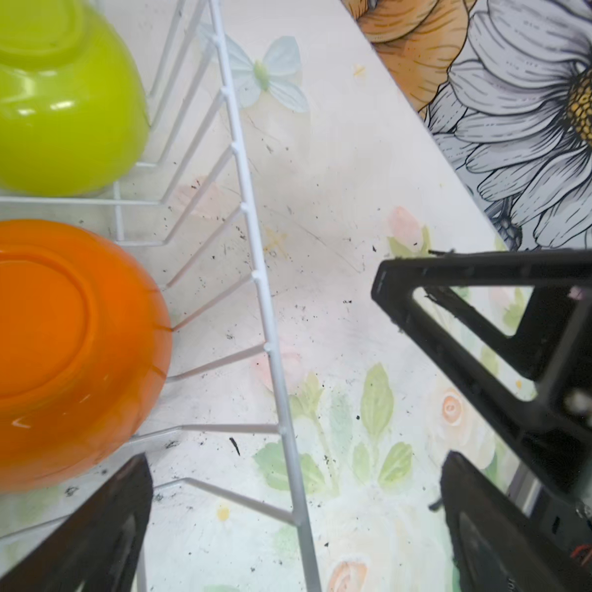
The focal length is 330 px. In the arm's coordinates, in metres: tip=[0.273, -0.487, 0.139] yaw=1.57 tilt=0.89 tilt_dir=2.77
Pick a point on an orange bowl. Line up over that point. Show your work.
Orange bowl: at (12, 342)
Going straight down, the gripper lands at: (209, 443)
Gap right in the picture ≈ -0.087 m
Gap up in the picture ≈ 0.039 m
Picture right, in the arm's axes = (cos(yaw), sin(yaw)) = (cos(1.57), sin(1.57)) = (0.001, 1.000)
Picture up, in the arm's axes = (-sin(yaw), cos(yaw)) = (-1.000, 0.001)
Move = gap right × picture right + gap up × picture up = -0.087 × (0.001, 1.000) + 0.039 × (-1.000, 0.001) = (-0.039, -0.087) m
New position = tip + move = (0.273, -0.487) + (-0.039, -0.087) = (0.234, -0.574) m
Length of the move = √((-0.039)² + (-0.087)²) = 0.095 m
Lined up before moving (within 0.02 m)? 0.095 ≥ 0.02, so no
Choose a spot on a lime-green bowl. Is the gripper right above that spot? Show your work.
Lime-green bowl: at (19, 75)
Going straight down, the gripper lands at: (209, 443)
Gap right in the picture ≈ -0.109 m
Gap up in the picture ≈ 0.148 m
Picture right, in the arm's axes = (cos(yaw), sin(yaw)) = (cos(1.57), sin(1.57)) = (0.001, 1.000)
Picture up, in the arm's axes = (-sin(yaw), cos(yaw)) = (-1.000, 0.001)
Move = gap right × picture right + gap up × picture up = -0.109 × (0.001, 1.000) + 0.148 × (-1.000, 0.001) = (-0.148, -0.109) m
New position = tip + move = (0.273, -0.487) + (-0.148, -0.109) = (0.125, -0.596) m
Length of the move = √((-0.148)² + (-0.109)²) = 0.184 m
Lined up (within 0.02 m)? 0.184 ≥ 0.02, so no
